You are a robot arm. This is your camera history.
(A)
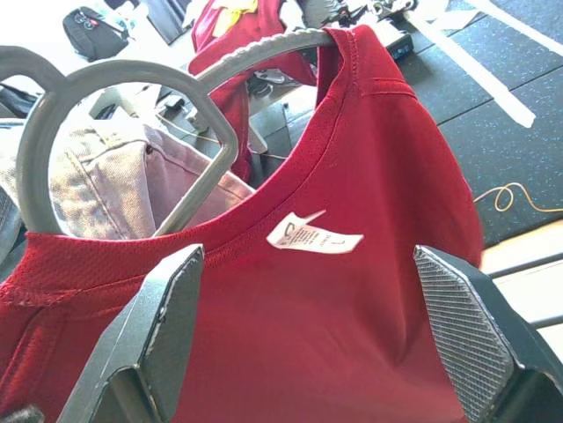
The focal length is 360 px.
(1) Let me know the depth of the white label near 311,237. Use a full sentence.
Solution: From the viewpoint of this photo, the white label near 311,237 is 8 inches away.
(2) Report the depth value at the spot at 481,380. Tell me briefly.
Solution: The spot at 481,380 is at a depth of 3 inches.
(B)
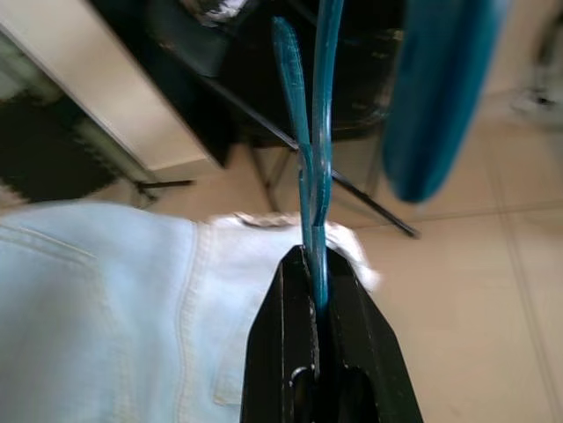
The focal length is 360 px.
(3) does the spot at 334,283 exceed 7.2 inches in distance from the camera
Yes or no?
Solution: No.
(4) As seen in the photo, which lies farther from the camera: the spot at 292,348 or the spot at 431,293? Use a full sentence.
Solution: Ranking the spot at 292,348 and the spot at 431,293 by depth, the farther comes out as the spot at 431,293.
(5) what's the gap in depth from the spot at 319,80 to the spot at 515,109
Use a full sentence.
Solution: The depth offset of the spot at 515,109 relative to the spot at 319,80 is 35 inches.
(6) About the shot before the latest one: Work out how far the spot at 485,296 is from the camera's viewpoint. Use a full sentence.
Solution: The estimated depth of the spot at 485,296 from the camera is 3 inches.
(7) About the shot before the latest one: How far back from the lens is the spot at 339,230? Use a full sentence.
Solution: The distance between the lens and the spot at 339,230 is 9 inches.
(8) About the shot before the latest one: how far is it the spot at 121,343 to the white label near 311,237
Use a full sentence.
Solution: distance from the spot at 121,343 to the white label near 311,237 is roughly 6 inches
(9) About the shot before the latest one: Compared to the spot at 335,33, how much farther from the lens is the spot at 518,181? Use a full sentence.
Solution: Along the optical axis, the spot at 518,181 is offset behind the spot at 335,33 by 25 inches.
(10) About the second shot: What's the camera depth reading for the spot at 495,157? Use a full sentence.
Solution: The distance between the lens and the spot at 495,157 is 36 inches.
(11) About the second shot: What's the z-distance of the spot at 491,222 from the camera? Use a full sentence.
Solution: Judging by eye, the spot at 491,222 is 33 inches from the camera.
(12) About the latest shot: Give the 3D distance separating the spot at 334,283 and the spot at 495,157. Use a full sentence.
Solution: The Euclidean distance from the spot at 334,283 to the spot at 495,157 measures 39 inches.
